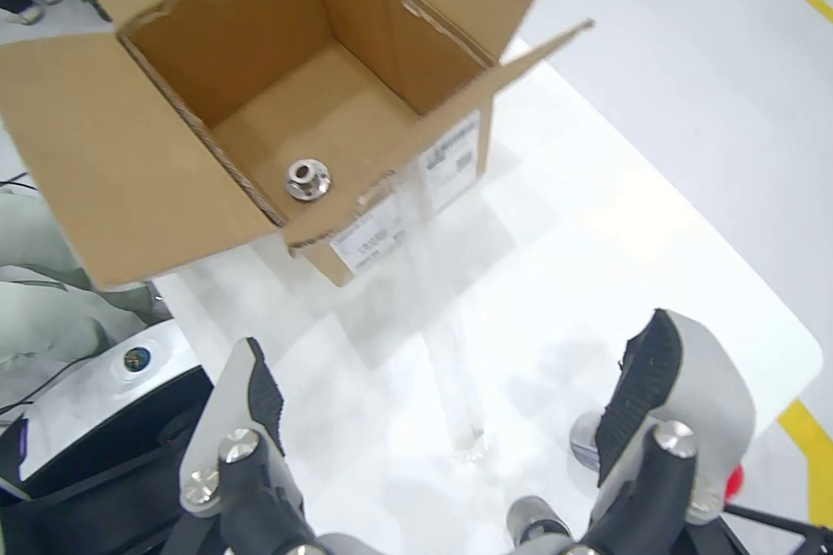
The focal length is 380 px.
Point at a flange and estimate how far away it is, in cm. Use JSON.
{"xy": [308, 180], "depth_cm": 45.0}
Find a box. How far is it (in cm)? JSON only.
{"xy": [129, 155], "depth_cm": 27.6}
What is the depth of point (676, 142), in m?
1.237
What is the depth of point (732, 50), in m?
1.330
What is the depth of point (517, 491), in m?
0.399
